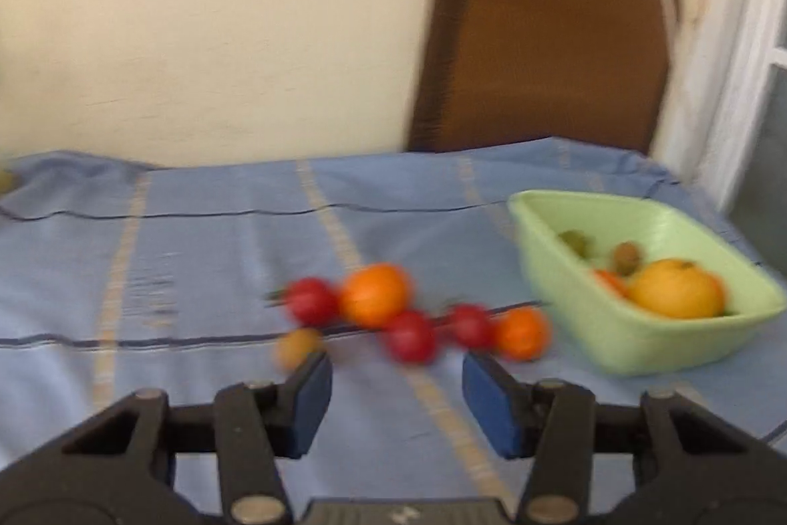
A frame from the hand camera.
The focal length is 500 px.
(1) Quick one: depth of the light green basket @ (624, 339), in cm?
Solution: 24.9 cm.
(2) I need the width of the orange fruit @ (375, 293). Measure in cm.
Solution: 4.0 cm.
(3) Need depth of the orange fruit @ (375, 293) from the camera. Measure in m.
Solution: 0.260 m.
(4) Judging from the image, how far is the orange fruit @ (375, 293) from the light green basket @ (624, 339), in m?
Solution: 0.137 m.
